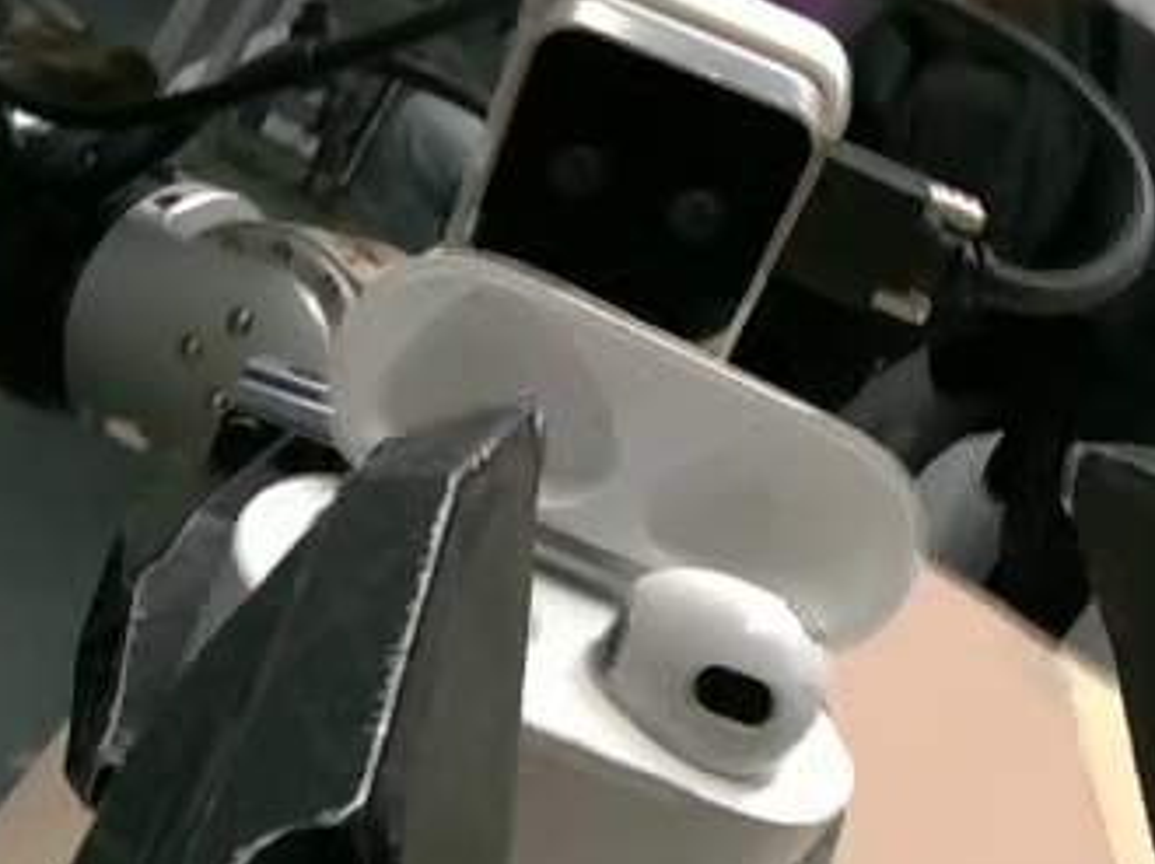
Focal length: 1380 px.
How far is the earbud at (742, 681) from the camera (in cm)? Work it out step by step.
Actual size: about 2.2 cm
Edge pixels: (616, 633), (816, 710)
Size in the image = sqrt((816 - 616)^2 + (710 - 633)^2) = 214 px
Depth = focal length * actual size / size in the image = 1380 * 2.2 / 214 = 14.2 cm
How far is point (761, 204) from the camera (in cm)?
17.6
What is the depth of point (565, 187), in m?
0.179
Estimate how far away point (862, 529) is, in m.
0.156
